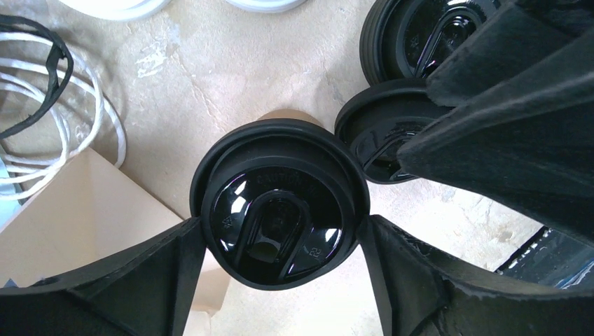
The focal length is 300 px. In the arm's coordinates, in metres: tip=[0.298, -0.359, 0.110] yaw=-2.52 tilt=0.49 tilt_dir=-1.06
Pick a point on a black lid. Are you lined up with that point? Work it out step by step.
Black lid: pixel (279, 196)
Spot straight below the gripper: (285, 221)
Error right in the image ≈ -0.003 m
Error up in the image ≈ 0.020 m
Image right, in the arm's axes = (cos(yaw), sin(yaw)) = (cos(-2.52), sin(-2.52)) = (-0.813, -0.582)
Image up, in the arm's axes = (-sin(yaw), cos(yaw)) = (0.582, -0.813)
Move = error right · image right + error up · image up = -0.003 · (-0.813, -0.582) + 0.020 · (0.582, -0.813) = (0.014, -0.015) m
New position = tip + move = (0.298, -0.359) + (0.014, -0.015) = (0.312, -0.374) m
Length of the move = √(0.014² + (-0.015)²) = 0.021 m
Lined up (within 0.02 m)? 0.021 ≥ 0.02, so no
